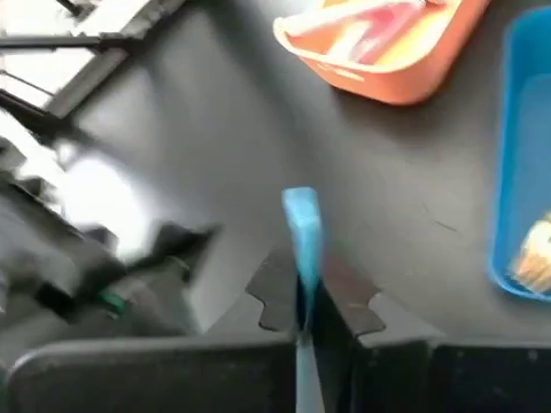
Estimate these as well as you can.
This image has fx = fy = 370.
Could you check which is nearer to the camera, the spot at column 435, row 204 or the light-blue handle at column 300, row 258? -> The light-blue handle at column 300, row 258 is the nearer one.
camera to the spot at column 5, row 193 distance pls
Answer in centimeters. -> 14.7 cm.
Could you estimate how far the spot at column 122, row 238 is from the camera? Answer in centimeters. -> Looks like 49.8 cm.
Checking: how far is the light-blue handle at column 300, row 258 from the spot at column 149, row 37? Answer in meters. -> They're about 0.621 m apart.
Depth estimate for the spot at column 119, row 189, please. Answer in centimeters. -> It's roughly 53.2 cm from the lens.
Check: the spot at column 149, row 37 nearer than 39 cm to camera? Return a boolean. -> False
